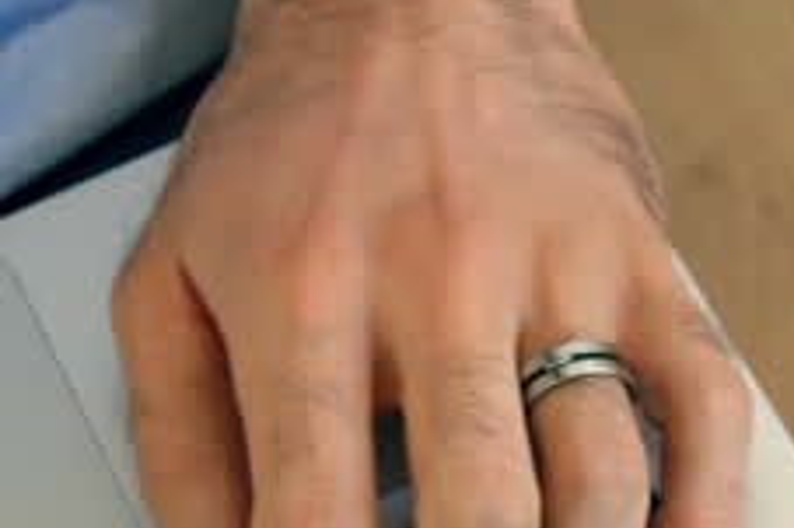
how big is the silver ring at (575, 368) lengthwise
Give it in metres.
0.020
What's the z-distance of the silver ring at (575, 368) from the camera? Give it in metres.
0.569
